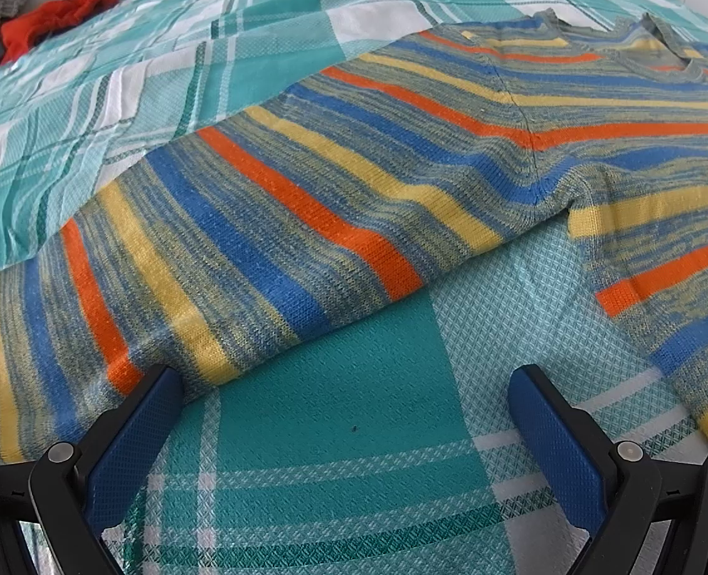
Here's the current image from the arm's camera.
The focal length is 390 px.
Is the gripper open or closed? It's open.
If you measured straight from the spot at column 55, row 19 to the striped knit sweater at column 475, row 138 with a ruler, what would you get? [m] 1.206
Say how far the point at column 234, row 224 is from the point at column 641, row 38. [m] 0.340
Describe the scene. A knit top with blue, orange and yellow stripes lies spread out on teal and white plaid fabric. Two black gripper fingers with blue pads reach in from the bottom of the view. Some red and dark fabric shows in the top left corner.
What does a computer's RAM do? Holds data in use temporarily
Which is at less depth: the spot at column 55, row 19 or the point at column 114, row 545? point at column 114, row 545
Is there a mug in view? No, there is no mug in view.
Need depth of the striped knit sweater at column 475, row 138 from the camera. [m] 0.142
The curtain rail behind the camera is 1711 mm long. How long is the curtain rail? 1711 mm
